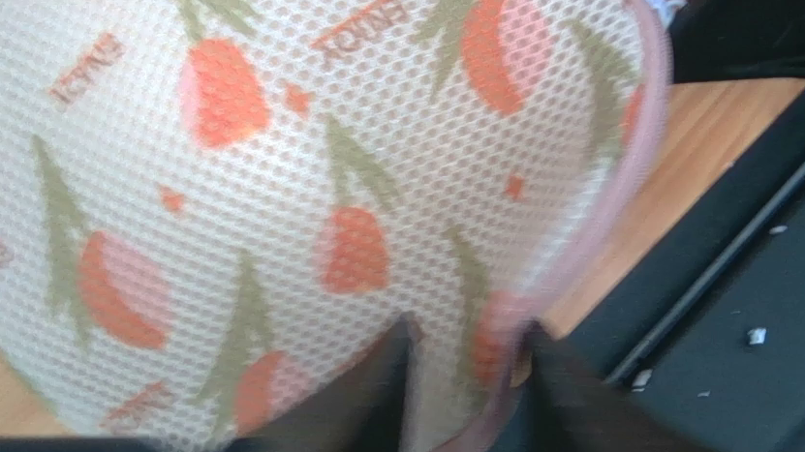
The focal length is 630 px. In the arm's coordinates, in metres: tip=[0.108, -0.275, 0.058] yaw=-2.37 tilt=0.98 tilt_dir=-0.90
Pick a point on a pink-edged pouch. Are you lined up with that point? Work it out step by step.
Pink-edged pouch: pixel (279, 144)
Where the gripper would land if it went straight down: (468, 332)
Gap right in the picture ≈ -0.043 m
Gap up in the picture ≈ 0.040 m
Picture right, in the arm's axes = (cos(yaw), sin(yaw)) = (cos(-2.37), sin(-2.37)) = (-0.717, -0.697)
Picture up, in the arm's axes = (-sin(yaw), cos(yaw)) = (0.697, -0.717)
Move = gap right * picture right + gap up * picture up = -0.043 * (-0.717, -0.697) + 0.040 * (0.697, -0.717) = (0.059, 0.001) m
Goal = tip + move = (0.108, -0.275) + (0.059, 0.001) = (0.167, -0.274) m
Length of the move = sqrt(0.059^2 + 0.001^2) = 0.059 m
Lined up (within 0.02 m)? 0.059 >= 0.02, so no
